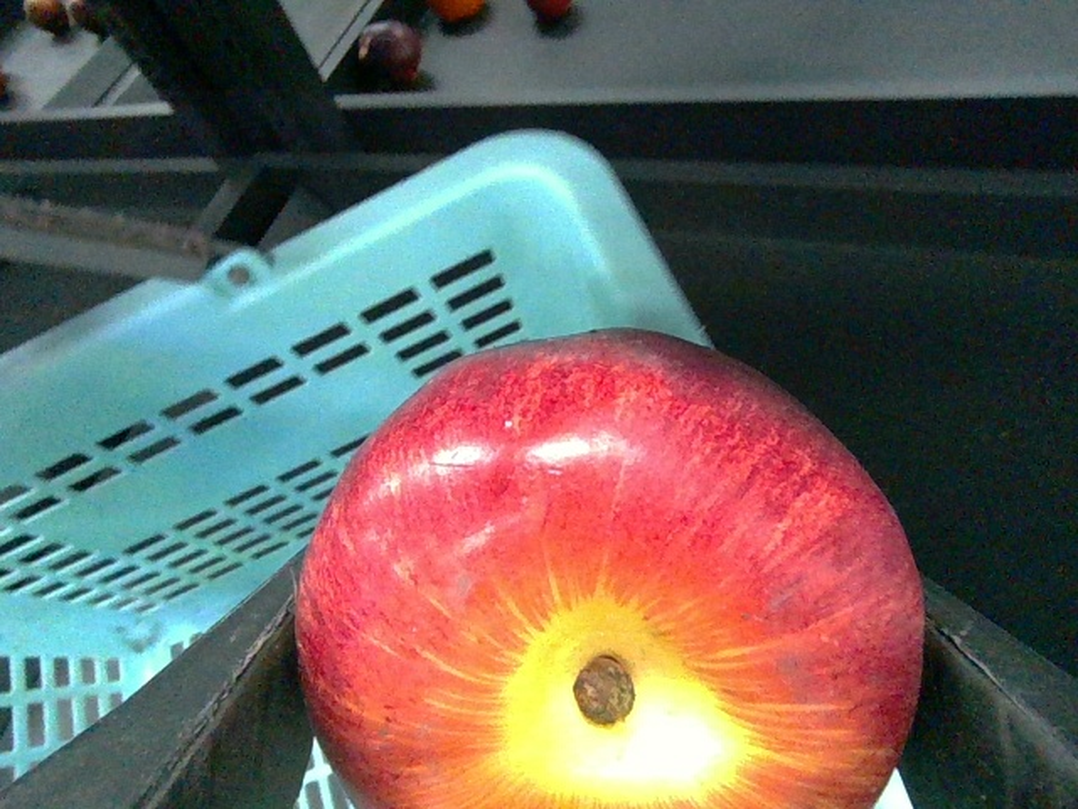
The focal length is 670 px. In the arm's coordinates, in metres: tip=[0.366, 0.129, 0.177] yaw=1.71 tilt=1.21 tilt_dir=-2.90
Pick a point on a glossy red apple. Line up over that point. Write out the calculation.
Glossy red apple: at (608, 572)
Spot straight below the gripper: (591, 563)
Gap right in the image ≈ 0.008 m
Gap up in the image ≈ -0.017 m
Image right, in the arm's axes = (cos(yaw), sin(yaw)) = (cos(1.71), sin(1.71)) = (-0.139, 0.990)
Image up, in the arm's axes = (-sin(yaw), cos(yaw)) = (-0.990, -0.139)
Move = gap right * image right + gap up * image up = 0.008 * (-0.139, 0.990) + (-0.017) * (-0.990, -0.139) = (0.016, 0.010) m
New position = tip + move = (0.366, 0.129) + (0.016, 0.010) = (0.382, 0.139) m
Distance to move = sqrt(0.016^2 + 0.010^2) = 0.019 m
Lined up before the move (within 0.02 m)? 0.019 < 0.02, so yes
